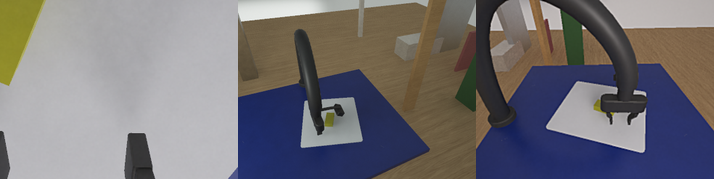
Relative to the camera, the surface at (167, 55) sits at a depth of 12.7 cm.
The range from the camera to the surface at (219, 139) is 15.4 cm.
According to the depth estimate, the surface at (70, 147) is 15.4 cm from the camera.
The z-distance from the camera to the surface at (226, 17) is 11.9 cm.
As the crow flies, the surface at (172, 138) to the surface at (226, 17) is 6.2 cm.
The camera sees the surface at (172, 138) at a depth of 15.2 cm.
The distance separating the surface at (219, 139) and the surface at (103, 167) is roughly 5.9 cm.
